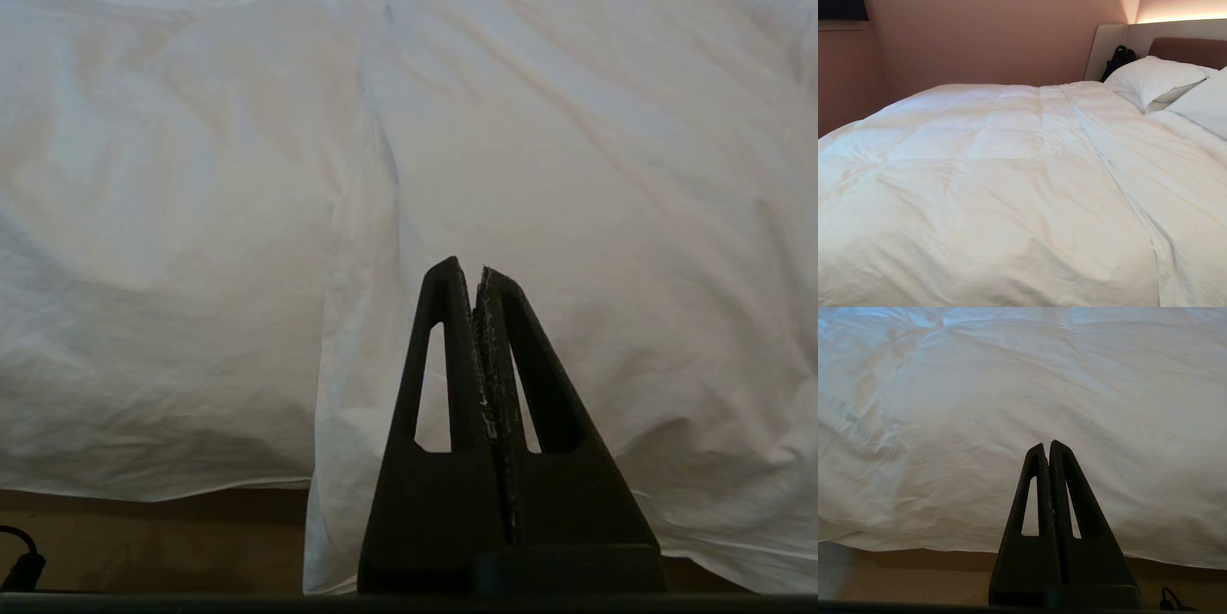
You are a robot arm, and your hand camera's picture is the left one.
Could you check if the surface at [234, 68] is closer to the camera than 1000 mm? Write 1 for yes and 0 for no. 1
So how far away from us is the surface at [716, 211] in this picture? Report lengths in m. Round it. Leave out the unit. 0.32
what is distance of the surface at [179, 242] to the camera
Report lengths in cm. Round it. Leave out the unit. 37
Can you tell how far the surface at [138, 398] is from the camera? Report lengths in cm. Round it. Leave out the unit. 37
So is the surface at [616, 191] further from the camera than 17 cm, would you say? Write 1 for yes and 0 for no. 1
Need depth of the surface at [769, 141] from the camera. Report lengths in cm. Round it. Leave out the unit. 35
